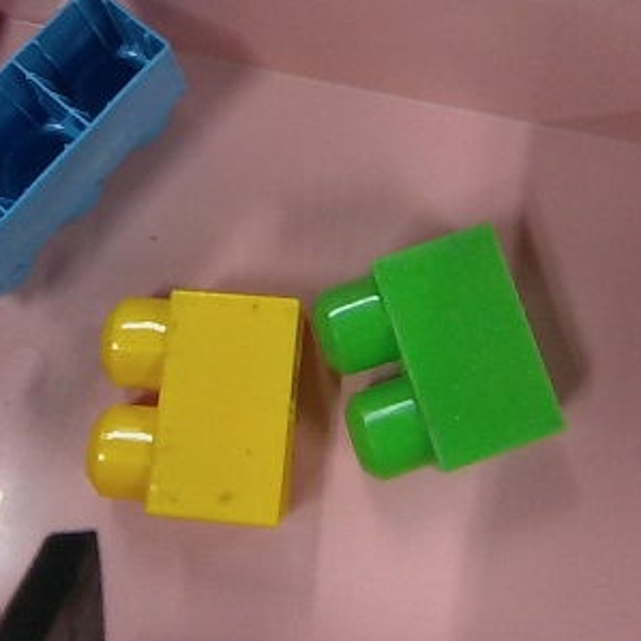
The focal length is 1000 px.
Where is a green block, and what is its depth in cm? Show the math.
Pixel: (438, 309)
Edge pixels: (399, 254), (469, 463)
Span in the image = sqrt((469 - 399)**2 + (463 - 254)**2) = 220 px
Real span ~ 6.2 cm
Distance = focal length * real span / span in the image = 1000 * 6.2 / 220 = 28.2 cm
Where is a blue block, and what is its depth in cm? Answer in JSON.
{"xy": [18, 164], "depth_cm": 30.2}
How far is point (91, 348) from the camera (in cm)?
31.9
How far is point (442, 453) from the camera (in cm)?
27.9
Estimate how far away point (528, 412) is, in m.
0.281
